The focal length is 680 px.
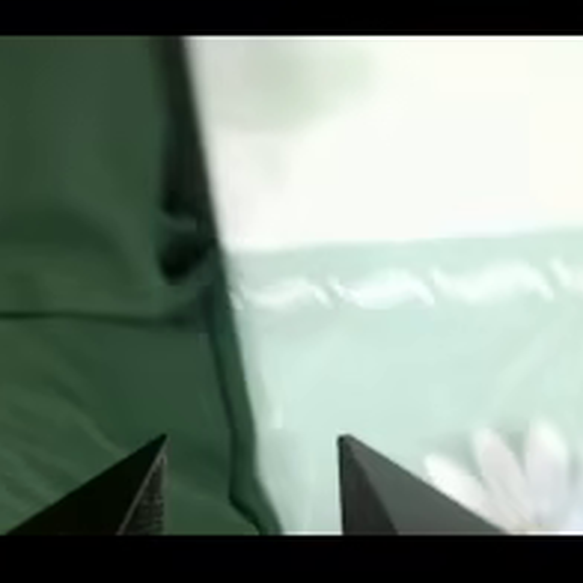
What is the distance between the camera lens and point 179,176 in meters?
0.251

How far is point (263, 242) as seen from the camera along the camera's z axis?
0.251m

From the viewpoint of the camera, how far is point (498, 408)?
0.795 ft

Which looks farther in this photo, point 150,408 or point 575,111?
point 150,408

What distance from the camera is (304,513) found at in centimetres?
30.0

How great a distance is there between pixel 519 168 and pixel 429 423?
99 mm

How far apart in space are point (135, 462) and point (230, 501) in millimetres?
155

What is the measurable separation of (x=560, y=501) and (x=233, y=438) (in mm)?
131

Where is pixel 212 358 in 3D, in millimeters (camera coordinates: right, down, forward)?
(-33, 28, 280)

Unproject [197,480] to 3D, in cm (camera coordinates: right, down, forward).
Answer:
(-4.3, 8.8, 31.0)

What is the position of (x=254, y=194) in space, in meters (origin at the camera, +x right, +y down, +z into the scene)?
(-0.013, -0.034, 0.244)

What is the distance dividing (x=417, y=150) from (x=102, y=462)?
0.216m

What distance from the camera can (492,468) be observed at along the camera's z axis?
0.253 meters

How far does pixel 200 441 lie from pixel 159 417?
0.022 m

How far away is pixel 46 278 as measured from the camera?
29.4cm

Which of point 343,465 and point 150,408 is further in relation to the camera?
point 150,408

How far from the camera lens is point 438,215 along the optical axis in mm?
222

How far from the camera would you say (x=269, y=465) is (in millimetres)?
295

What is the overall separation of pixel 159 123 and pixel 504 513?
193 mm

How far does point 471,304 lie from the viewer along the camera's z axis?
0.756 ft
